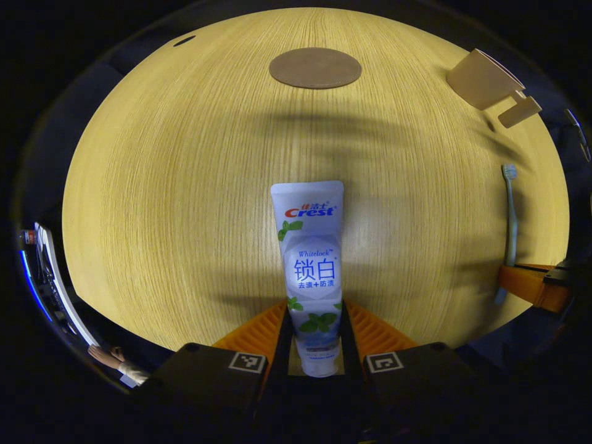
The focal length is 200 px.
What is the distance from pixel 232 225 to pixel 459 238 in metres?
0.22

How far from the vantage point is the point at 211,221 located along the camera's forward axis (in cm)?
16.0

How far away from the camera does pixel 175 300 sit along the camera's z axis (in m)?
0.17

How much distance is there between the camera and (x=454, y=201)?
14.8 centimetres

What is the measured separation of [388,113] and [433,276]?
0.19 metres

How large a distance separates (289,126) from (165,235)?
0.16 m

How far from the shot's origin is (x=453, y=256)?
15.1 centimetres

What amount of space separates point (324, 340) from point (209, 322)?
0.12 m

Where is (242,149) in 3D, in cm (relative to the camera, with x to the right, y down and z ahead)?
(-4.8, -7.0, 15.6)

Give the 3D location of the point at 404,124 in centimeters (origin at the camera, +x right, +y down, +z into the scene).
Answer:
(10.0, -10.8, 14.7)

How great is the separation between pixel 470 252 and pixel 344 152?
0.596 feet

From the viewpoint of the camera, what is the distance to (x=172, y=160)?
16.0 centimetres

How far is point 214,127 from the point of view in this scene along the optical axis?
156mm

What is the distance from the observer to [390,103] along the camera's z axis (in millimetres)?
146

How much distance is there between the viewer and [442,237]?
150 millimetres

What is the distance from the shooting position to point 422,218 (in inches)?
5.93

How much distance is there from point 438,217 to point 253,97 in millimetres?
221

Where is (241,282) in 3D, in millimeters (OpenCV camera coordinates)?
(-49, 60, 162)
